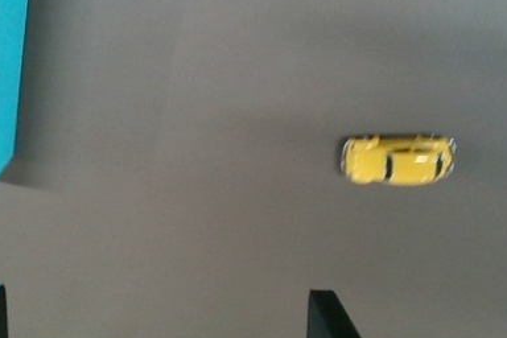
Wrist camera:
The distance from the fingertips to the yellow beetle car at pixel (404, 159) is 411 millimetres.
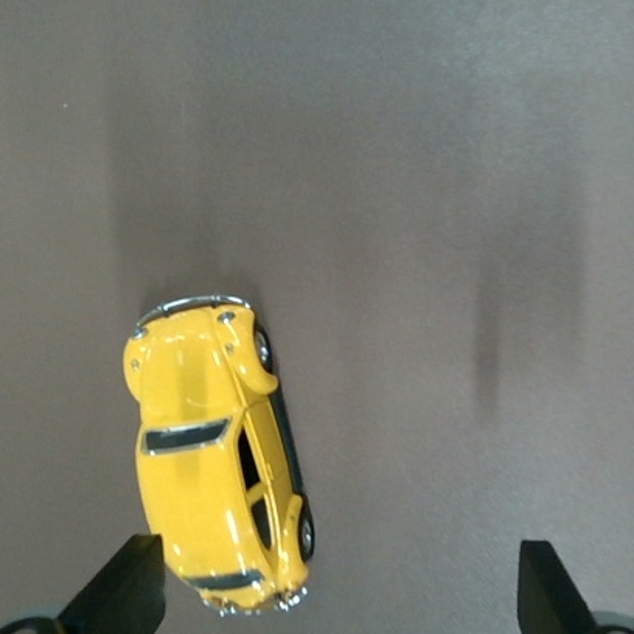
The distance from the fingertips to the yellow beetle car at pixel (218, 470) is 50 millimetres.
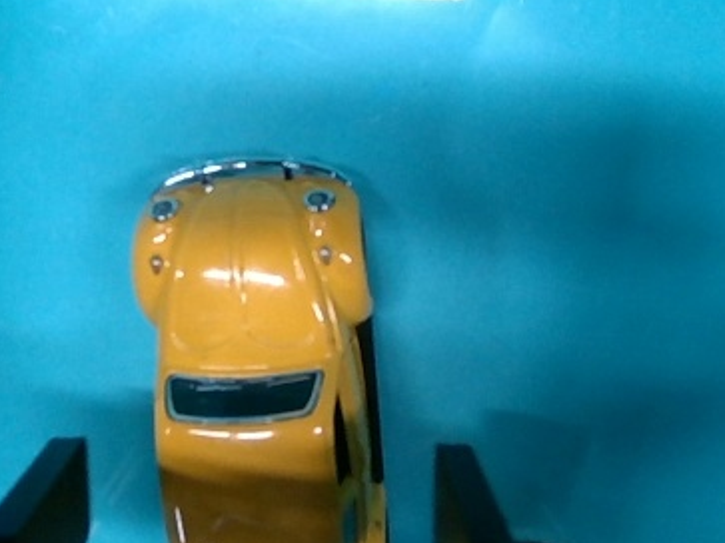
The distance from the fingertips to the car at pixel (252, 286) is 52 millimetres.
